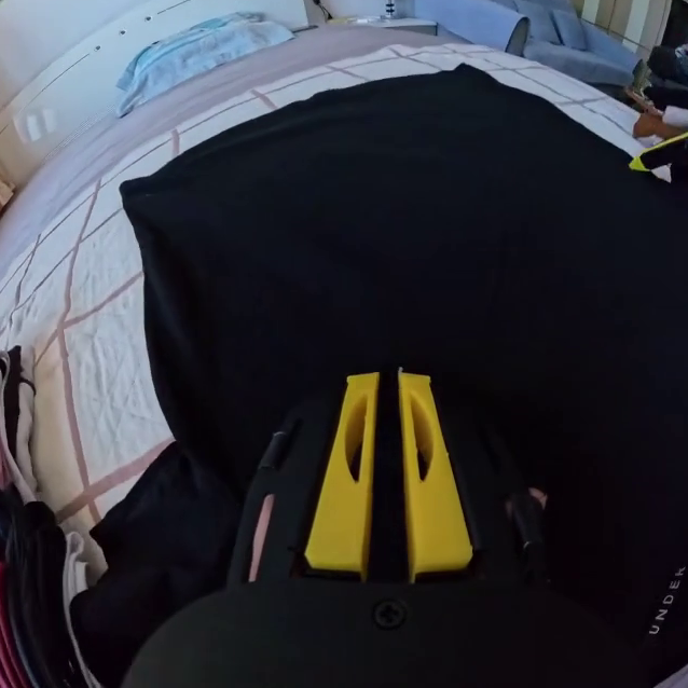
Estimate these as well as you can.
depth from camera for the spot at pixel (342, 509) 6.8 centimetres, roughly.
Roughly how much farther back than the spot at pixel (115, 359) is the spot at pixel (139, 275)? Estimated 4.4 centimetres.
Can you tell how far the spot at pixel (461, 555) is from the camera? About 5.4 centimetres from the camera.
